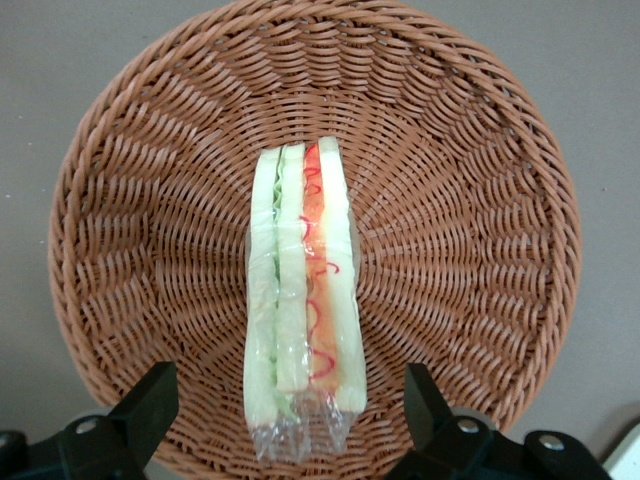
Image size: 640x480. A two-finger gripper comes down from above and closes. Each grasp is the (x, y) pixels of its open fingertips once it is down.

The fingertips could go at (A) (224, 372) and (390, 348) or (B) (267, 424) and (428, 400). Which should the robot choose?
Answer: A

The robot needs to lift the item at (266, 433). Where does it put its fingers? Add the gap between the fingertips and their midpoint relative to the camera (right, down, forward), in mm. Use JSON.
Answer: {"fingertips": [[211, 331], [396, 295]], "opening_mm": 84, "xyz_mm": [-8, 30, 172]}

